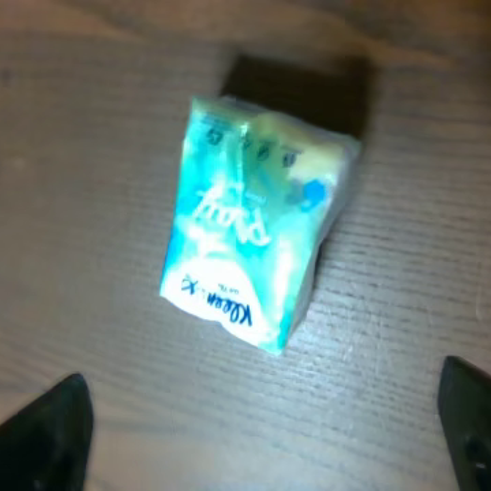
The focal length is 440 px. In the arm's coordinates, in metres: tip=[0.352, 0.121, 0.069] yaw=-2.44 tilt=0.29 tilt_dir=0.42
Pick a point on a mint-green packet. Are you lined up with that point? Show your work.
Mint-green packet: pixel (265, 168)
Going straight down, the gripper lands at: (296, 306)
Gap right in the image ≈ -0.010 m
Gap up in the image ≈ 0.042 m
Image right, in the arm's axes = (cos(yaw), sin(yaw)) = (cos(-2.44), sin(-2.44)) = (-0.764, -0.645)
Image up, in the arm's axes = (-sin(yaw), cos(yaw)) = (0.645, -0.764)
Move = gap right × image right + gap up × image up = -0.010 × (-0.764, -0.645) + 0.042 × (0.645, -0.764) = (0.035, -0.026) m
Target = tip + move = (0.352, 0.121) + (0.035, -0.026) = (0.387, 0.095) m
Distance to move = √(0.035² + (-0.026)²) = 0.044 m
Lined up (within 0.02 m)? 0.044 ≥ 0.02, so no
